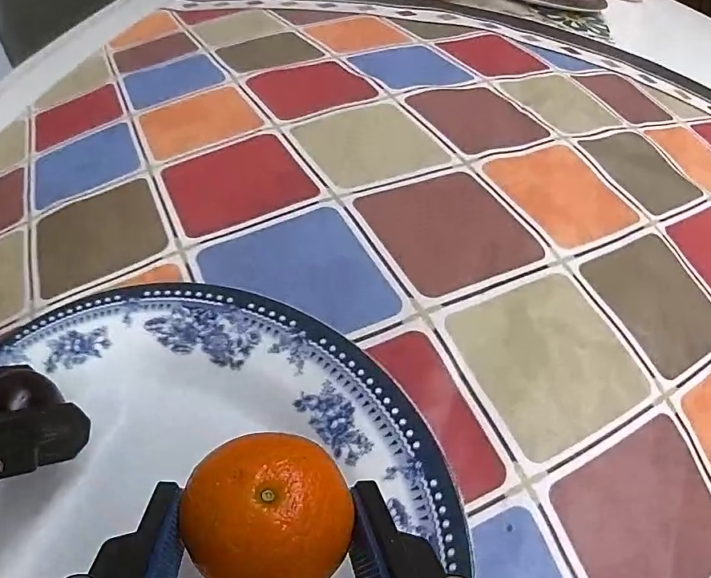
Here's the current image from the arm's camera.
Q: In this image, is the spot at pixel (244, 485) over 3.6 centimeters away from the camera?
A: Yes
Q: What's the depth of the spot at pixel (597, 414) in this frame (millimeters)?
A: Around 166 millimeters.
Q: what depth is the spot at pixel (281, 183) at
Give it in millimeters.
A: Around 241 millimeters.
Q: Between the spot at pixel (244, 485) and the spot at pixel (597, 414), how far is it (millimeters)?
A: 137 millimeters or so.
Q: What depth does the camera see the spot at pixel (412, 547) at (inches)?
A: Somewhere near 3.4 inches.
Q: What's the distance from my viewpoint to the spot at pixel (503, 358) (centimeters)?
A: The spot at pixel (503, 358) sits about 17.9 centimeters away.
